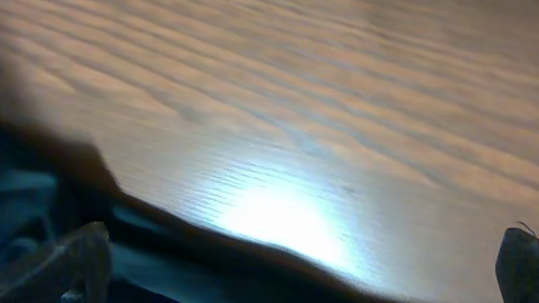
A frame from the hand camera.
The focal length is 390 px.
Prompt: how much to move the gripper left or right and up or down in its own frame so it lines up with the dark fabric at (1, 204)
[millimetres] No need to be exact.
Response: 222 millimetres left and 107 millimetres down

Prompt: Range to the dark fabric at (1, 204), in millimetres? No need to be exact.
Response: roughly 284 millimetres

